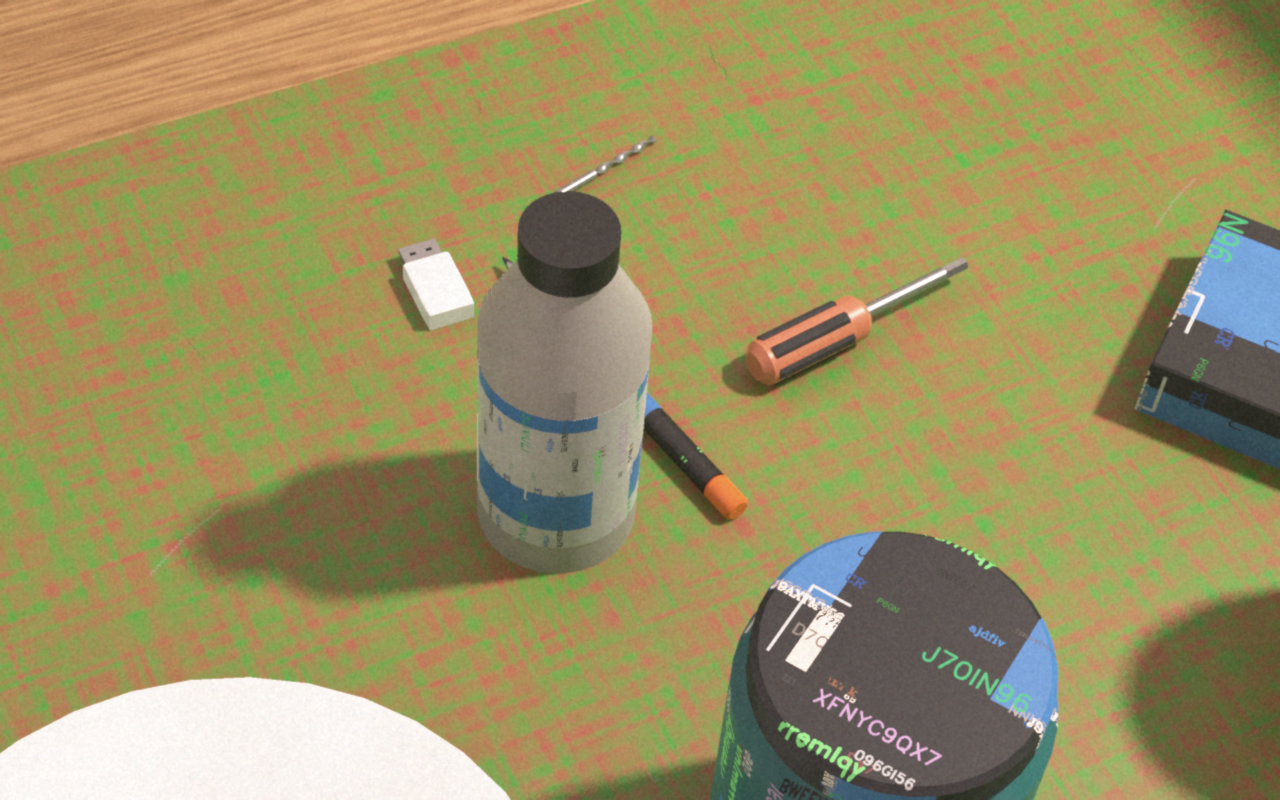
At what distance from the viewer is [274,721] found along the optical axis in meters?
0.717

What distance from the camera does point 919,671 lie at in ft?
2.022

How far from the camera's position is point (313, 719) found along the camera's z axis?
28.25 inches

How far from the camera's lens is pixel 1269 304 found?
2.717ft

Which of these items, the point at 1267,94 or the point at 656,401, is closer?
the point at 656,401

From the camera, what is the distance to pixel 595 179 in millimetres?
884

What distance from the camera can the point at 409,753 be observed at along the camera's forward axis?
712mm

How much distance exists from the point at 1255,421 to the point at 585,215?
0.868 ft

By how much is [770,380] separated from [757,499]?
0.046 m

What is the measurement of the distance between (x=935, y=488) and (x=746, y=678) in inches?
7.77

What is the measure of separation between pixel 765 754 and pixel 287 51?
1.304m

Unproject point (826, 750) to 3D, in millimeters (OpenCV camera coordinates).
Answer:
(48, 89, 600)

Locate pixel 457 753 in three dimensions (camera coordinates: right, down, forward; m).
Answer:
(-0.055, 0.107, 0.711)

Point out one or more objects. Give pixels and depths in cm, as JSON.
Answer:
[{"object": "bottle", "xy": [561, 390], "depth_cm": 69.8}, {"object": "screwdriver", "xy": [828, 330], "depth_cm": 82.3}]

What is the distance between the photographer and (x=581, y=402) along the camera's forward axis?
703 mm

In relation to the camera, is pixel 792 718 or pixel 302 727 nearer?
pixel 792 718

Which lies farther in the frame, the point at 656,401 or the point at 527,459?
the point at 656,401

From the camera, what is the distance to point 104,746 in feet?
2.326
